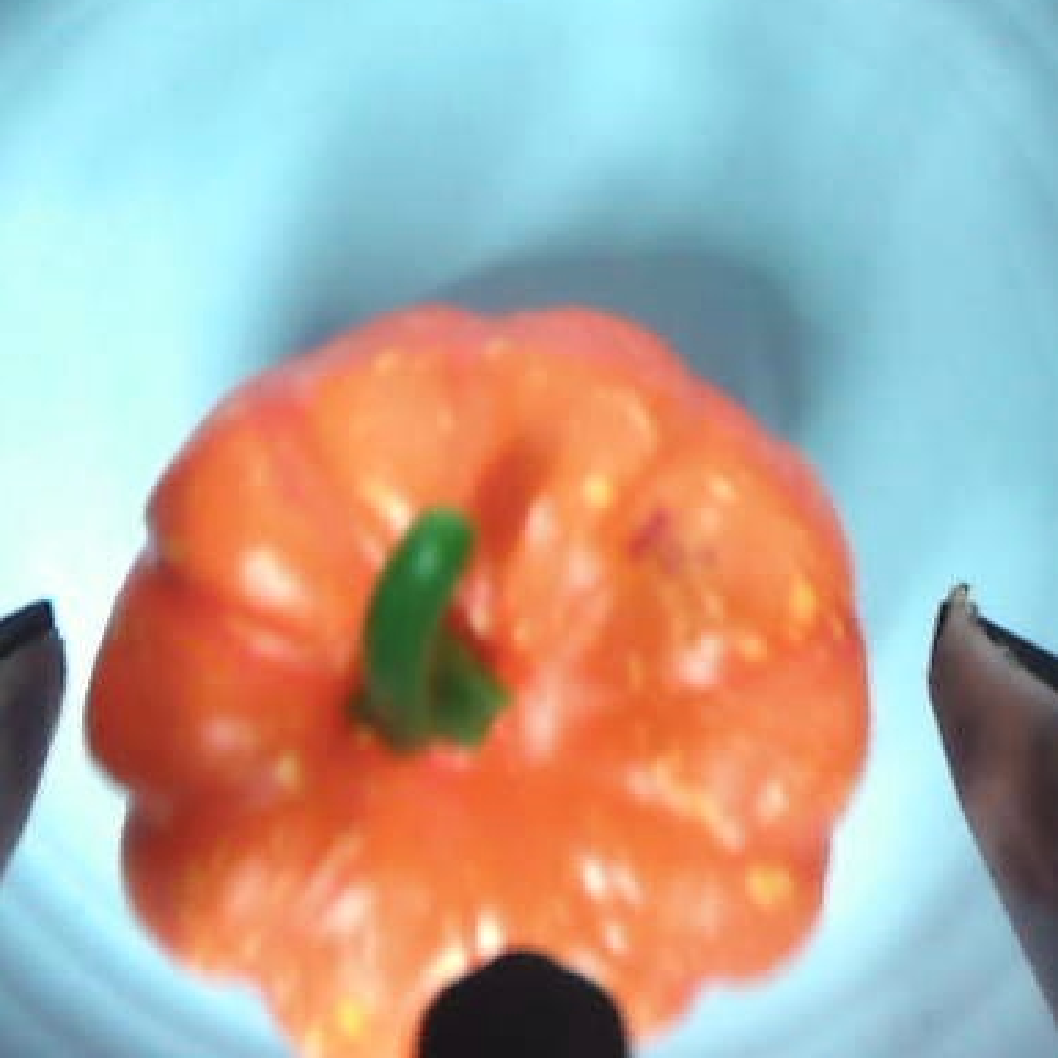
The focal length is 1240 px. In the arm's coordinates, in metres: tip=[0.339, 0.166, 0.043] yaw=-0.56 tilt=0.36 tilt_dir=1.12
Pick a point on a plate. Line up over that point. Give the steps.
Plate: pixel (190, 56)
Going straight down, the gripper lands at: (501, 634)
Offset right in the picture ≈ -0.042 m
Offset up in the picture ≈ 0.068 m
Picture right, in the arm's axes = (cos(yaw), sin(yaw)) = (cos(-0.56), sin(-0.56)) = (0.847, -0.531)
Picture up, in the arm's axes = (-sin(yaw), cos(yaw)) = (0.531, 0.847)
Move = offset right * picture right + offset up * picture up = -0.042 * (0.847, -0.531) + 0.068 * (0.531, 0.847) = (0.001, 0.080) m
Target = tip + move = (0.339, 0.166) + (0.001, 0.080) = (0.340, 0.246) m
Length of the move = sqrt(0.001^2 + 0.080^2) = 0.080 m
Lined up to begin with (within 0.02 m)? 0.080 >= 0.02, so no
